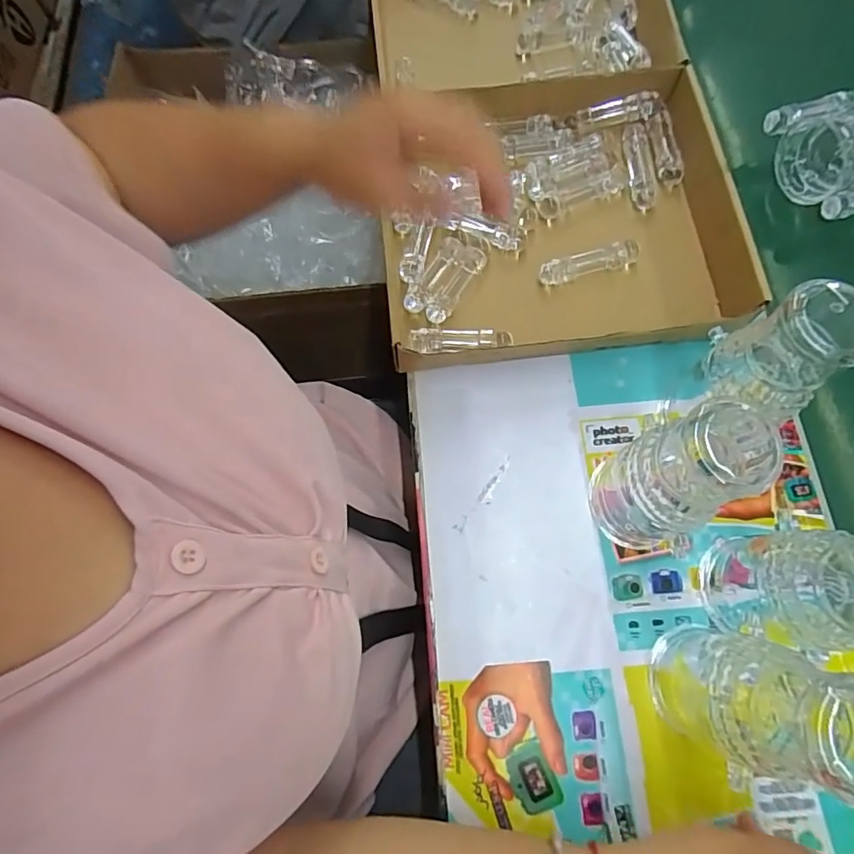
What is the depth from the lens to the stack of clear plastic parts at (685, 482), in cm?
35.6
